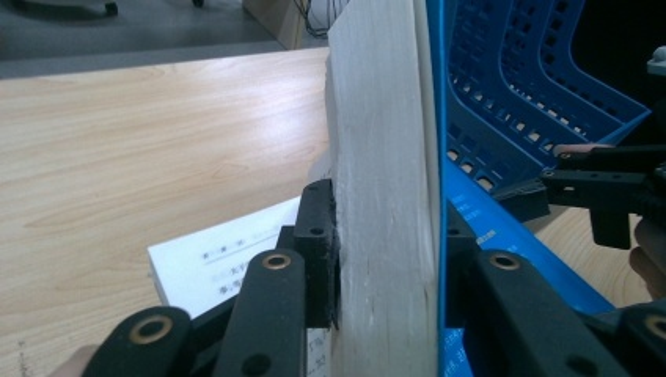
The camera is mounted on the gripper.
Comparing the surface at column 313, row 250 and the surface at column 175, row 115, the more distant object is the surface at column 175, row 115.
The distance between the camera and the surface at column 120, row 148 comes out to 28.6 centimetres.
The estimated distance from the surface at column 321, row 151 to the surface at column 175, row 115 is 14.7 centimetres.
